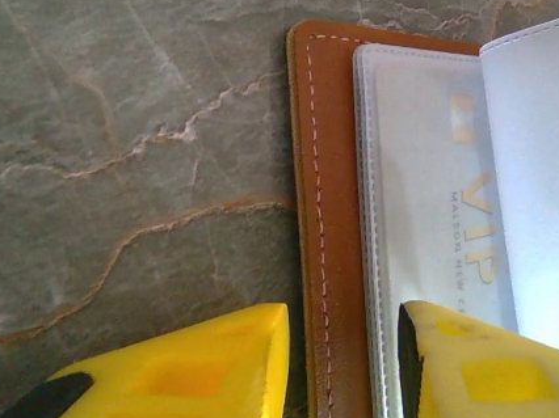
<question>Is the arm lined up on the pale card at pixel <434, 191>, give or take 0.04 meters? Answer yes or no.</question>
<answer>yes</answer>
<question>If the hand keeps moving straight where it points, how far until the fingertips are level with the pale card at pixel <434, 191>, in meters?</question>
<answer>0.026 meters</answer>
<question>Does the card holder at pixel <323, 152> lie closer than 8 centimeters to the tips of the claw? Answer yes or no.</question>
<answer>yes</answer>
